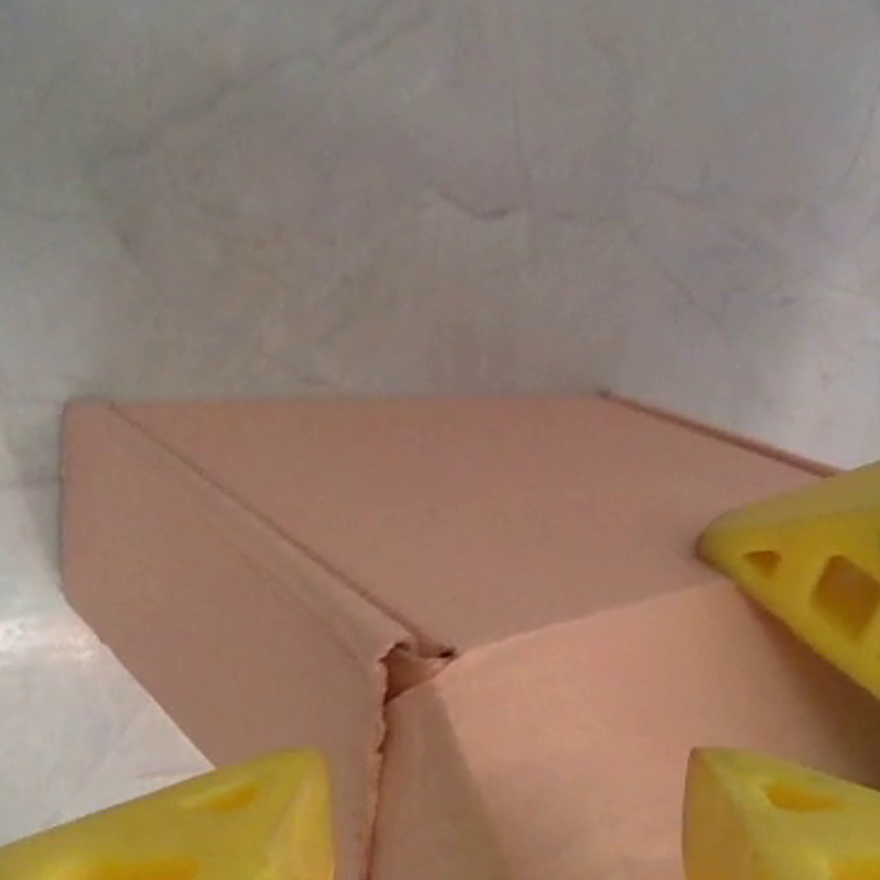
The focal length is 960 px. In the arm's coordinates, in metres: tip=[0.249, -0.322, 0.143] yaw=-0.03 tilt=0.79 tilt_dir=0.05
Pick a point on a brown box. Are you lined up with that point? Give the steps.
Brown box: at (452, 593)
Where the gripper would land if lowered vertically: (360, 693)
Offset right in the picture ≈ 0.020 m
Offset up in the picture ≈ 0.002 m
Picture right, in the arm's axes = (cos(yaw), sin(yaw)) = (cos(-0.03), sin(-0.03)) = (1.000, -0.030)
Picture up, in the arm's axes = (-sin(yaw), cos(yaw)) = (0.030, 1.000)
Move = offset right × picture right + offset up × picture up = 0.020 × (1.000, -0.030) + 0.002 × (0.030, 1.000) = (0.020, 0.001) m
New position = tip + move = (0.249, -0.322) + (0.020, 0.001) = (0.269, -0.321) m
Distance to move = √(0.020² + 0.001²) = 0.02002 m
Lined up (within 0.02 m)? 0.02002 ≥ 0.02, so no
